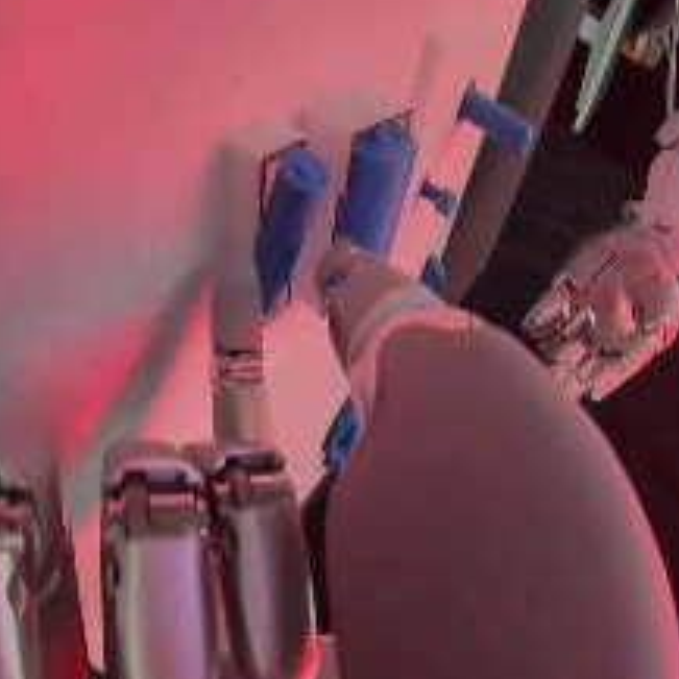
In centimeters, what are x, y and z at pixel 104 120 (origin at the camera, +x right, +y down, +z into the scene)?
(-4.9, -3.9, 7.8)

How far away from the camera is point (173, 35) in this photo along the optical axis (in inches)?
3.24

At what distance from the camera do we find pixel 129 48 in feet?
0.246

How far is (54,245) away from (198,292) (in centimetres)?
5.4

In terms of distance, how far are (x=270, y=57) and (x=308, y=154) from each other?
1.00 inches

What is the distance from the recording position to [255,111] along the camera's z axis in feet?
0.374

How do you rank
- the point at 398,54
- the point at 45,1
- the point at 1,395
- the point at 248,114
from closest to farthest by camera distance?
the point at 45,1 < the point at 1,395 < the point at 248,114 < the point at 398,54

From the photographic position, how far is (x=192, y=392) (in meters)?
0.152

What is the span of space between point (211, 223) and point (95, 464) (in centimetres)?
7.2

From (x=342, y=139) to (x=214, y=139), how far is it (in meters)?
0.040

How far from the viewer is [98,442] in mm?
118

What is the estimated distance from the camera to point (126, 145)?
0.085 meters

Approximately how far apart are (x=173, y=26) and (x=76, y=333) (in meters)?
0.064

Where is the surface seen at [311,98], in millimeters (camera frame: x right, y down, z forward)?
(-9, -63, 131)

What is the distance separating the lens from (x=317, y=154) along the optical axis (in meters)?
0.125

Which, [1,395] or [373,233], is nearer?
[1,395]

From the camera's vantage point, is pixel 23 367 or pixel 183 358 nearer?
pixel 23 367

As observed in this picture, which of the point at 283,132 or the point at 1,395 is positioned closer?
the point at 1,395

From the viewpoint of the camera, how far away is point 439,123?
22.4 centimetres

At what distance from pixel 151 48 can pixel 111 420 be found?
87 mm

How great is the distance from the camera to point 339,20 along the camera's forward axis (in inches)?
4.85

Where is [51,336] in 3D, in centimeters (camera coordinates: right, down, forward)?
(-6.9, -0.2, 8.8)

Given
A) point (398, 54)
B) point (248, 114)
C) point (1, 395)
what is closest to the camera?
point (1, 395)
